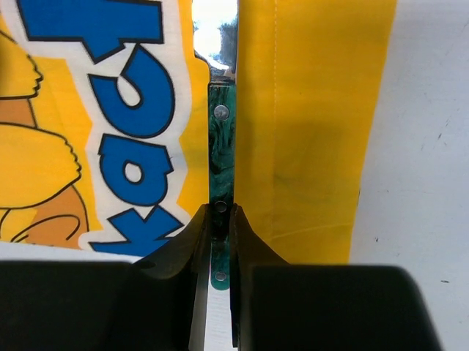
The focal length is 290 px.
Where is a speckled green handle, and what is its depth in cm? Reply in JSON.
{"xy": [222, 93], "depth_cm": 11.6}
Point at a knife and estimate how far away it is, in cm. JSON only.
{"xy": [214, 16], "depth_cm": 10.6}
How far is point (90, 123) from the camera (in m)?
0.16
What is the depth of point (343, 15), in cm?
11.5
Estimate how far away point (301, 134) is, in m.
0.14
